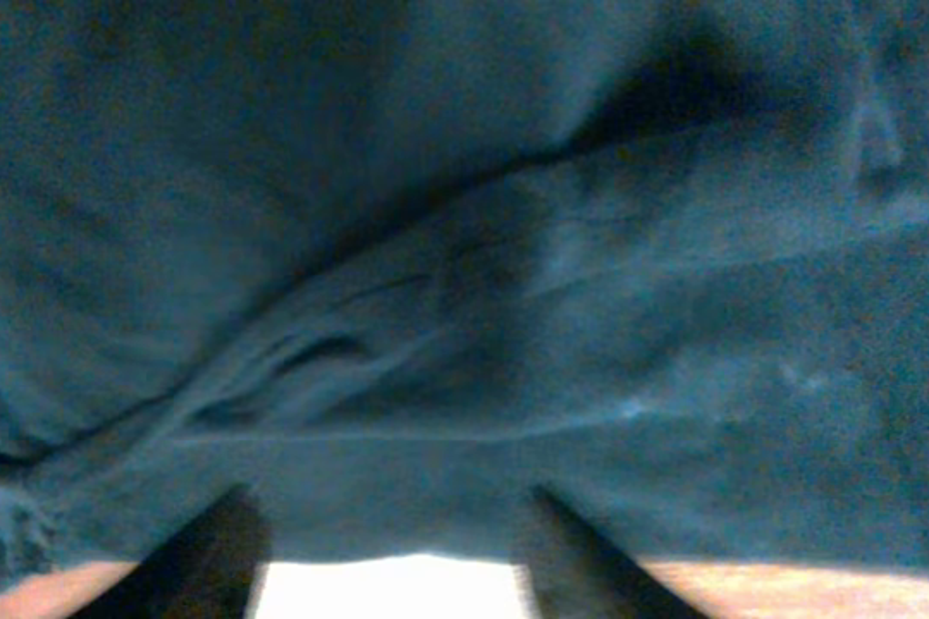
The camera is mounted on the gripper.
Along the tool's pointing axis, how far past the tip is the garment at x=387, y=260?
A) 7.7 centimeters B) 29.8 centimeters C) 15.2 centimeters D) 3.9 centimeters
A)
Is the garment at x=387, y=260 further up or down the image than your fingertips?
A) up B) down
A)
